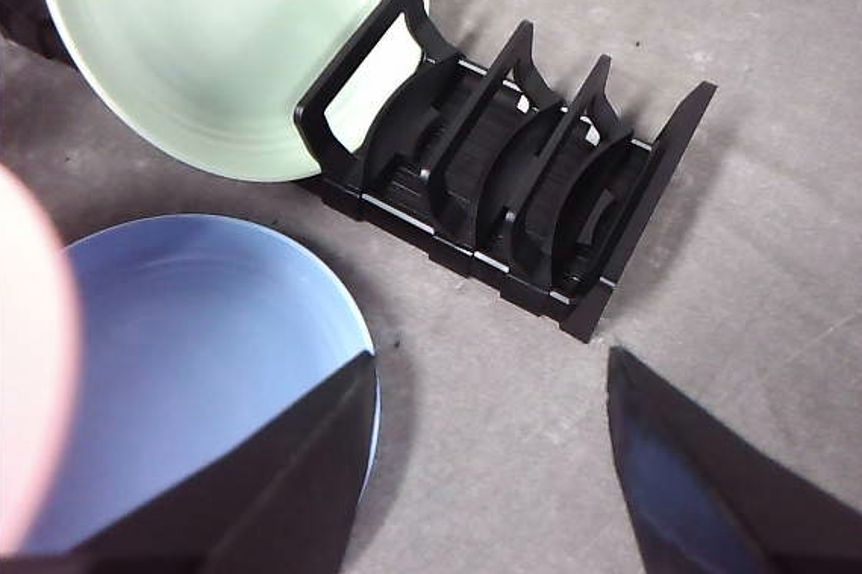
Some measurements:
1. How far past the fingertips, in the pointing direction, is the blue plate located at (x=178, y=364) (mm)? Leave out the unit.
176
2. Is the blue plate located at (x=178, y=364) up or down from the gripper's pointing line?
down
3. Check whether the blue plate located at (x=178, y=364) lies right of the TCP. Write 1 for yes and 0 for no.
0
